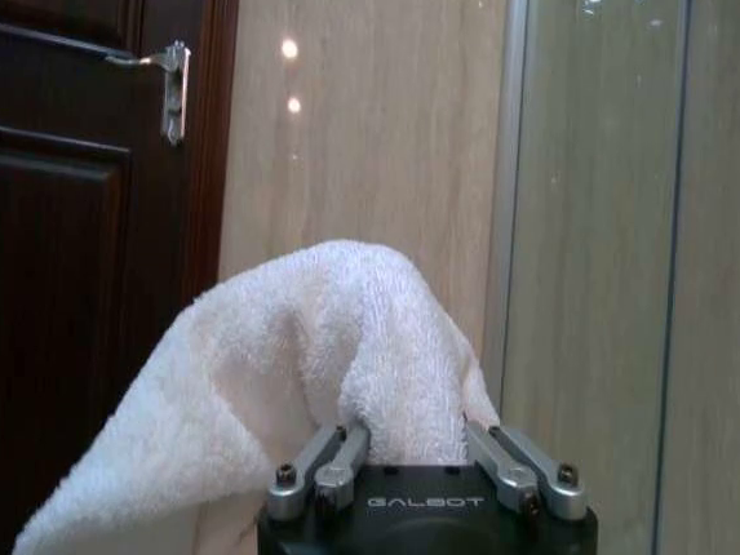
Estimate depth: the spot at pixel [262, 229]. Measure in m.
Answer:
That's 0.754 m.
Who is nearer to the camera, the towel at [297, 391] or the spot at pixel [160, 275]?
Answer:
That would be the towel at [297, 391].
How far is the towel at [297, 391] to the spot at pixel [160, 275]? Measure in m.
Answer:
Roughly 0.733 m in a straight line.
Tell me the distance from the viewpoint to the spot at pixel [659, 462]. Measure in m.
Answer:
Estimated at 0.443 m.
